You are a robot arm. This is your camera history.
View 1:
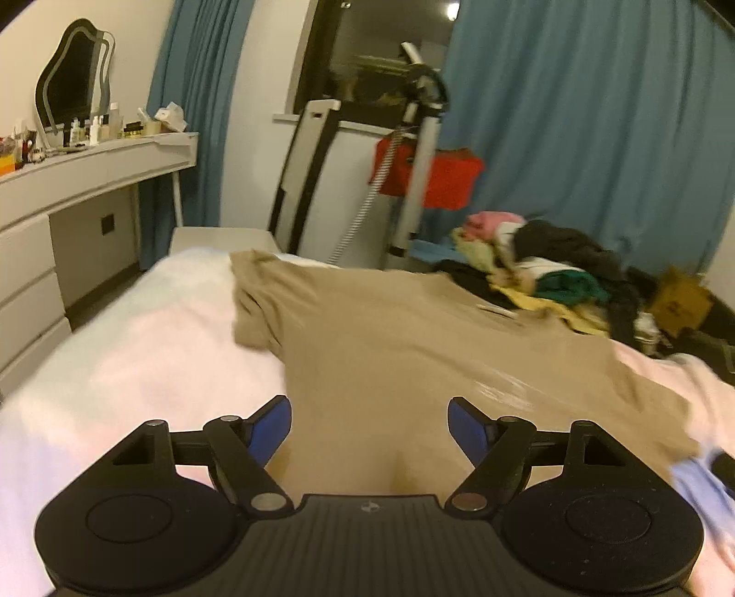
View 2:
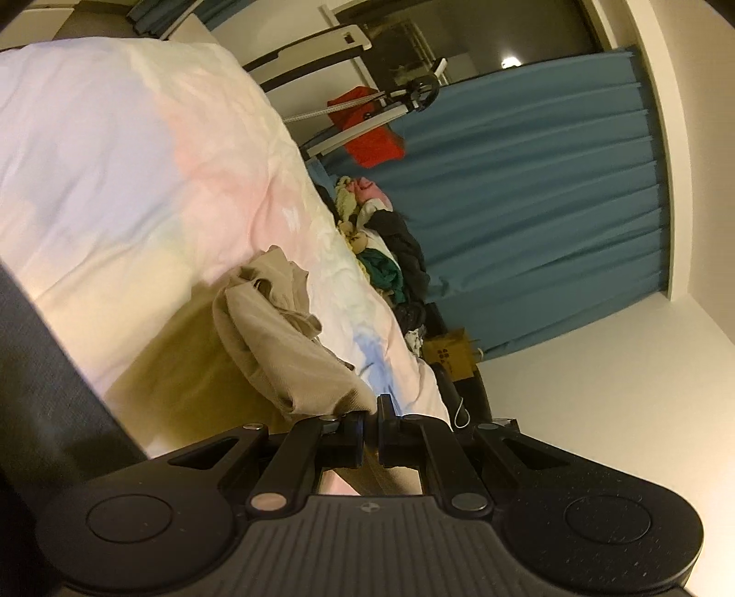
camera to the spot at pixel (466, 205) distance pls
about 1.668m

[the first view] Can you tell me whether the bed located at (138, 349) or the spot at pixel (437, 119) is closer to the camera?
the bed located at (138, 349)

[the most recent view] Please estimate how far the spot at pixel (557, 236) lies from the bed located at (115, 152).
about 1.981m

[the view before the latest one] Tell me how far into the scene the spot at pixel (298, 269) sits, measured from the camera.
about 0.408m

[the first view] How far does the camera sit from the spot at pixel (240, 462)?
about 0.072m

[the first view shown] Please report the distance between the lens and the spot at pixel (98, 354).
about 0.258m

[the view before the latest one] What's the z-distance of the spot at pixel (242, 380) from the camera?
about 0.289m

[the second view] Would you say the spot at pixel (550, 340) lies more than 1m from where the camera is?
yes

